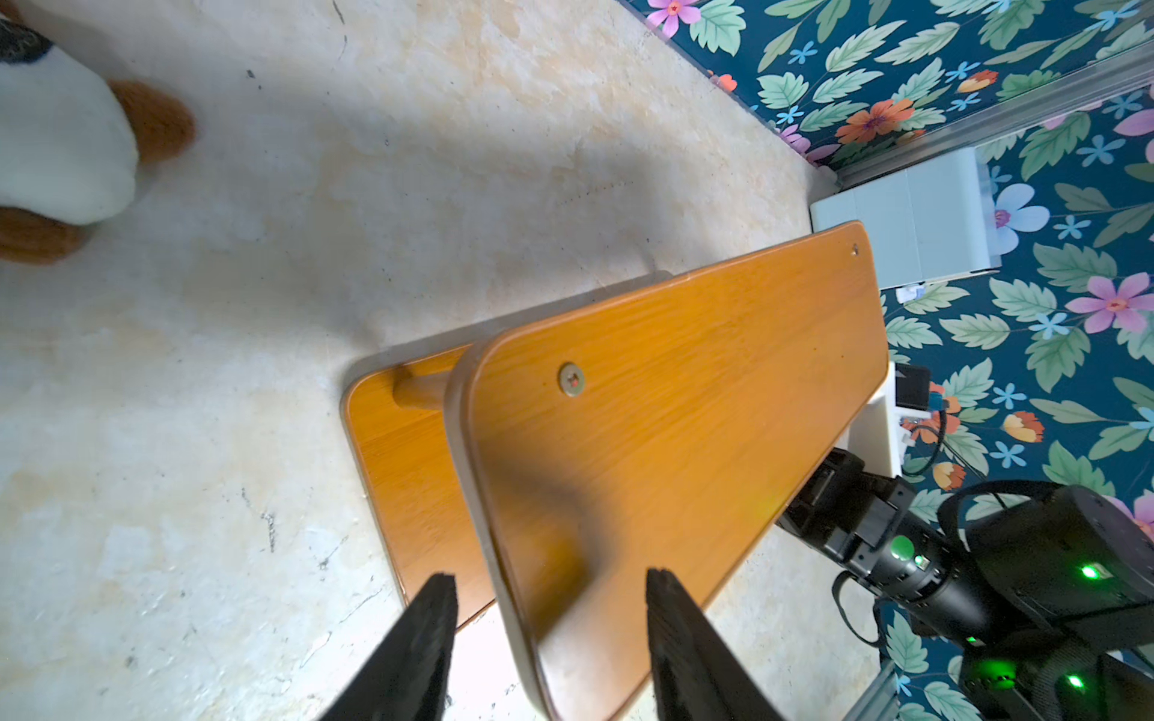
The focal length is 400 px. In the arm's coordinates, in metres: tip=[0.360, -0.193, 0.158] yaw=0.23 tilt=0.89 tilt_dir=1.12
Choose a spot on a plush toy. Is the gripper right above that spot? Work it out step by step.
Plush toy: pixel (82, 128)
Going straight down, the gripper lands at: (558, 590)
Gap right in the picture ≈ -0.116 m
Gap up in the picture ≈ 0.130 m
Picture right, in the arm's axes = (cos(yaw), sin(yaw)) = (cos(0.23), sin(0.23)) = (0.974, 0.228)
Picture up, in the arm's axes = (-sin(yaw), cos(yaw)) = (-0.228, 0.974)
Move = gap right × picture right + gap up × picture up = -0.116 × (0.974, 0.228) + 0.130 × (-0.228, 0.974) = (-0.143, 0.100) m
New position = tip + move = (0.360, -0.193) + (-0.143, 0.100) = (0.217, -0.093) m
Distance to move = √((-0.143)² + 0.100²) = 0.174 m
Lined up (within 0.02 m)? 0.174 ≥ 0.02, so no
